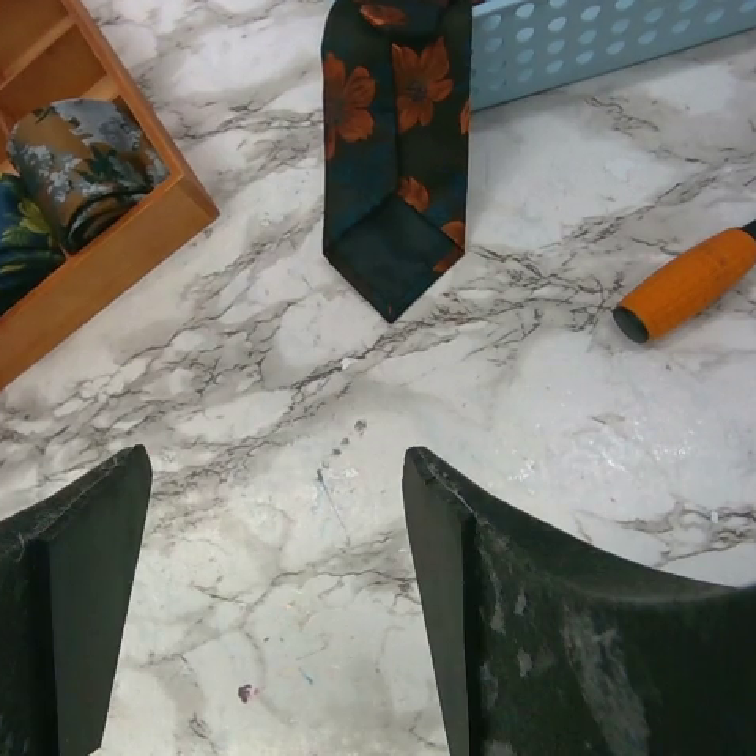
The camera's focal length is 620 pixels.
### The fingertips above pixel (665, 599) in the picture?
Yes.

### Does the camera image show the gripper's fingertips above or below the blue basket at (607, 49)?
In the camera image, the gripper's fingertips are below the blue basket at (607, 49).

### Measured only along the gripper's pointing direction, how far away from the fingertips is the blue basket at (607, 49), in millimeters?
252 millimeters in the pointing direction.

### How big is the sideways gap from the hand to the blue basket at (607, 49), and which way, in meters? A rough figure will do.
Roughly 0.17 meters to the right.

